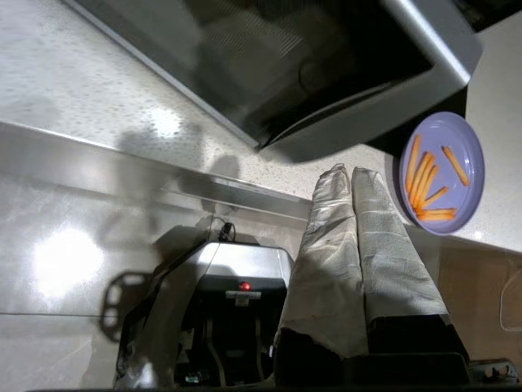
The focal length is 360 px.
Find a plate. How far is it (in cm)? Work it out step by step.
Position in the image: (443, 129)
Edges: (438, 234), (445, 112)
Span in pixels = √((445 − 438)² + (234 − 112)²) = 122 px
Actual span ≈ 19.9 cm
Depth = focal length × actual span ÷ span in pixels = 360 × 19.9 ÷ 122 = 58.7 cm
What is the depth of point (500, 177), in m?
0.709
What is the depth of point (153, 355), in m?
0.933
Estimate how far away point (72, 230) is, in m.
1.021
